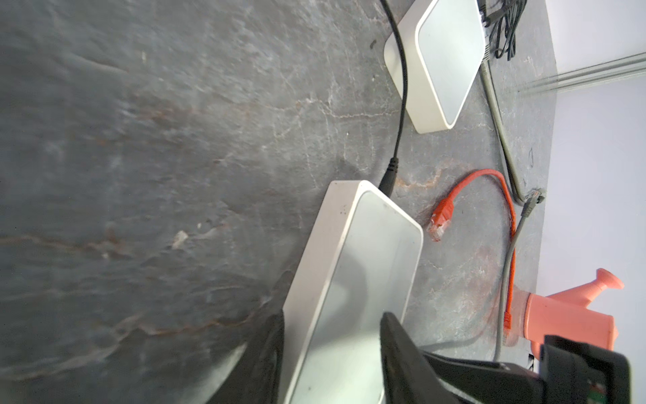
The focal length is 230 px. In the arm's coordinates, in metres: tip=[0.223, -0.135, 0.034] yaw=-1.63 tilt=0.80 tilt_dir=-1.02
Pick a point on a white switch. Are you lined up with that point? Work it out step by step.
White switch: at (349, 273)
Where the gripper would land if lowered vertically: (325, 330)
Gap right in the picture ≈ 0.012 m
Gap up in the picture ≈ 0.020 m
Picture right, in the arm's axes = (cos(yaw), sin(yaw)) = (cos(-1.63), sin(-1.63)) = (-0.059, -0.998)
Picture up, in the arm's axes = (-sin(yaw), cos(yaw)) = (0.998, -0.059)
Move = gap right · picture right + gap up · picture up = 0.012 · (-0.059, -0.998) + 0.020 · (0.998, -0.059) = (0.019, -0.013) m
Goal = tip + move = (0.223, -0.135) + (0.019, -0.013) = (0.242, -0.148) m
Distance to move = √(0.019² + (-0.013)²) = 0.023 m
Lined up (within 0.02 m)? 0.023 ≥ 0.02, so no
